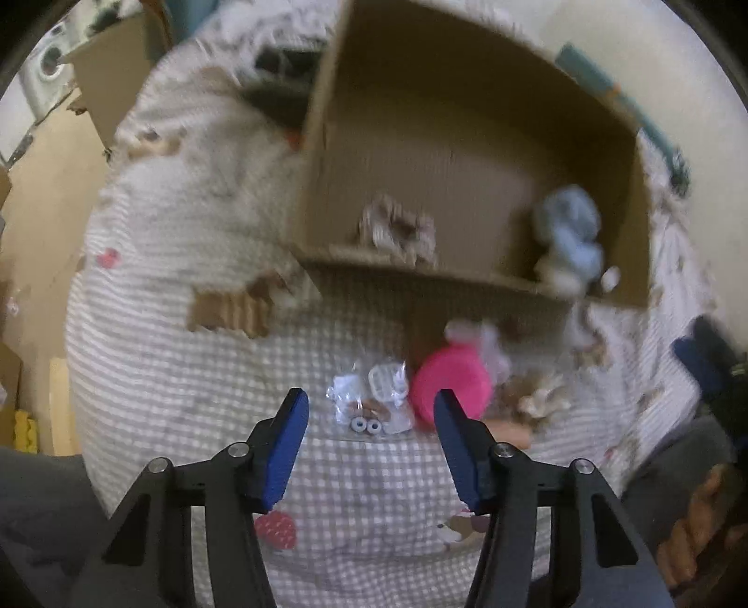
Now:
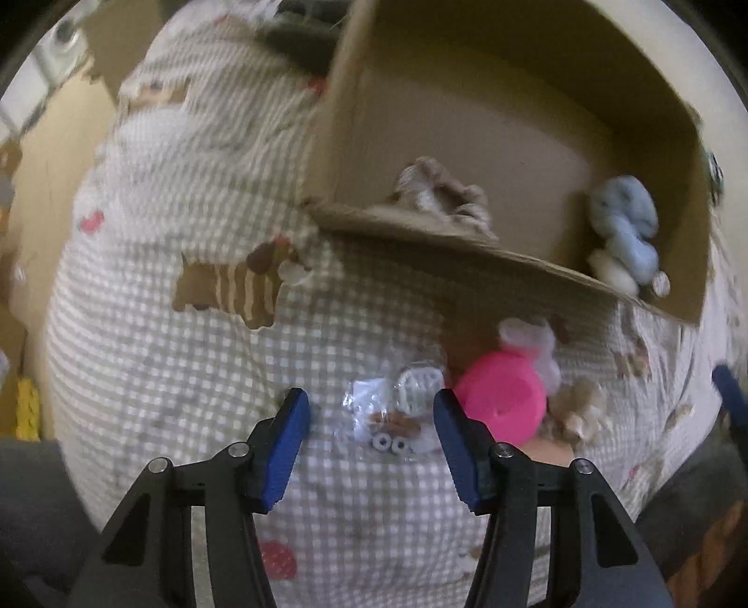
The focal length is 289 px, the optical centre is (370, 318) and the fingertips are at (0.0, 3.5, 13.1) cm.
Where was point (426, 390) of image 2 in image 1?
[391, 382]
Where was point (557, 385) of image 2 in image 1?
[507, 373]
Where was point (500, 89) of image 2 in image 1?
[448, 126]
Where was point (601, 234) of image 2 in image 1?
[543, 243]
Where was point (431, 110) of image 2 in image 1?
[386, 154]
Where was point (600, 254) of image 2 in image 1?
[545, 260]
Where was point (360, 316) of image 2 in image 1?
[336, 328]
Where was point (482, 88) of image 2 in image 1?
[431, 128]
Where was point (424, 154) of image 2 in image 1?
[382, 192]
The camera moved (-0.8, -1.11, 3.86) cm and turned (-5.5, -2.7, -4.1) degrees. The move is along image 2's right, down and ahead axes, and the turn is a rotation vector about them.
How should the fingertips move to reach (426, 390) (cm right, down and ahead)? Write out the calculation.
In image 1: (391, 382)
Lens distortion: small
With the camera's turn undone = (391, 382) rotated by (5.5, 2.7, 4.1) degrees = (401, 355)
Shift in y = 355 - 390 = -35 px
Pixels from centre = 355 - 318 = 37 px
Depth = (focal length · move down - pixels from centre · move ahead) / shift = (289 · (-1.11) - 37 · 3.86) / (-35) = (-320.79 - 142.82) / (-35) = -463.61 / (-35) = 13.2 cm
Right of the camera ≈ 2.7 cm
Down from the camera ≈ 3.5 cm
From the fingertips = (right, down, depth) - fingertips = (2.7, 3.5, 13.2) - (0.0, 3.5, 13.1) = (2.7, 0.0, 0.1) cm
Between the fingers? maybe
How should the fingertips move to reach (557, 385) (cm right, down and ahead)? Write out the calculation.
In image 1: (507, 373)
Lens distortion: too large to triangulate
Estimated depth ≈ 13.9 cm
Right of the camera ≈ 10.9 cm
Down from the camera ≈ 3.9 cm
From the fingertips = (right, down, depth) - fingertips = (10.9, 3.9, 13.9) - (0.0, 3.5, 13.1) = (10.9, 0.4, 0.8) cm
Between the fingers? no
